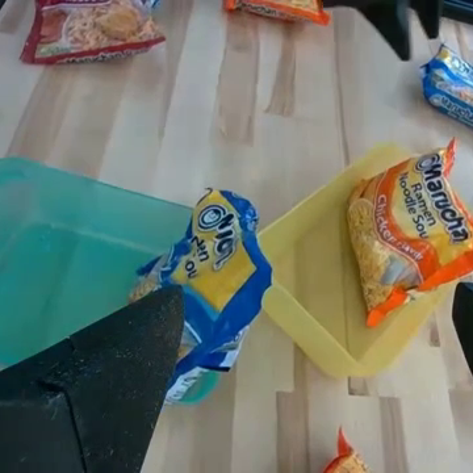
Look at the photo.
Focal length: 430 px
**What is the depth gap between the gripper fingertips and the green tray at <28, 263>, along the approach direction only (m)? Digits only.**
0.194

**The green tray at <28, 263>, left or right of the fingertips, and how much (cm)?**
20.6 left

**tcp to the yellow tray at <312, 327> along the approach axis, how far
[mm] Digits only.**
178

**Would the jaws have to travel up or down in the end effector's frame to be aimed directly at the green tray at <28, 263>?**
down

